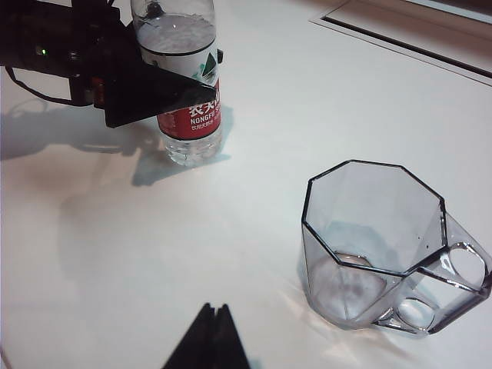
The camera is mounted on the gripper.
- Which way is the bottle from the gripper, left or right? Format: JSON
- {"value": "left"}
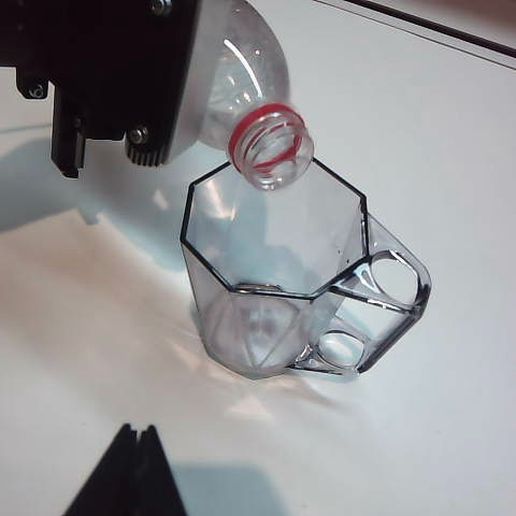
- Which way is the bottle from the gripper, left or right? Format: JSON
- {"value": "right"}
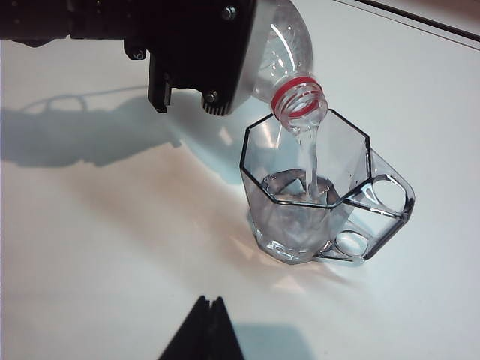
- Which way is the bottle from the gripper, left or right? Format: JSON
- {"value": "right"}
